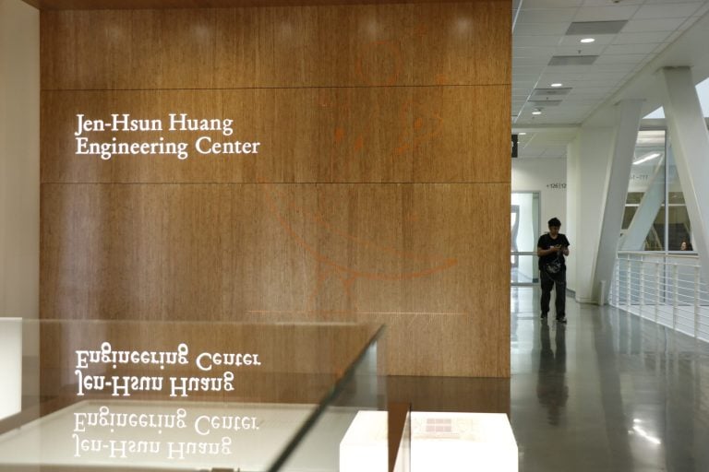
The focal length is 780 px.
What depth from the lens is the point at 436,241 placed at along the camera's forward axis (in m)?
7.06

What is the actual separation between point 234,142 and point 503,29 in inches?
103

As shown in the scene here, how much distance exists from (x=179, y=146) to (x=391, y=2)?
7.64 feet

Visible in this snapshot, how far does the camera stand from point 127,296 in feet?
23.8

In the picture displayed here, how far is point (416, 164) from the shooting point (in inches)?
278

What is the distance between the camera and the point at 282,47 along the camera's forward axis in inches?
281

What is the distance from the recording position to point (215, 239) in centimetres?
720

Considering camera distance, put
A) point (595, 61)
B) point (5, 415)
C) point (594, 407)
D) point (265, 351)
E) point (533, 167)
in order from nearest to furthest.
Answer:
point (265, 351) → point (5, 415) → point (594, 407) → point (595, 61) → point (533, 167)

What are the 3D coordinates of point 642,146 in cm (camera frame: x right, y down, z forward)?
(589, -184, 1600)

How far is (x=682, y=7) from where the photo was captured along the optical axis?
25.1 feet

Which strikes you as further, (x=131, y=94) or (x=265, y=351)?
(x=131, y=94)

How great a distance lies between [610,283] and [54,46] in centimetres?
1054

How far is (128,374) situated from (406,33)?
3.90m

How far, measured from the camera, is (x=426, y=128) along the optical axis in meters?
7.05

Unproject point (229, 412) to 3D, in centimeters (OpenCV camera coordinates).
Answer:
(-38, 53, 236)

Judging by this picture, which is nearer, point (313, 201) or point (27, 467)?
point (27, 467)

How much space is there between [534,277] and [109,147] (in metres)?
15.2

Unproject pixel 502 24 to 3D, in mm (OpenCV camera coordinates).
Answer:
(1317, -1883, 6965)

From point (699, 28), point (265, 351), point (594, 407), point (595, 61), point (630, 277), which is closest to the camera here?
point (265, 351)

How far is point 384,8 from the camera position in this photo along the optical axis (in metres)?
7.07

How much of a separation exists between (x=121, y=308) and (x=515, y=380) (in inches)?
144

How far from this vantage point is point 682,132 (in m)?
9.62

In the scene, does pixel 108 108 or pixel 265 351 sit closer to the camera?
pixel 265 351
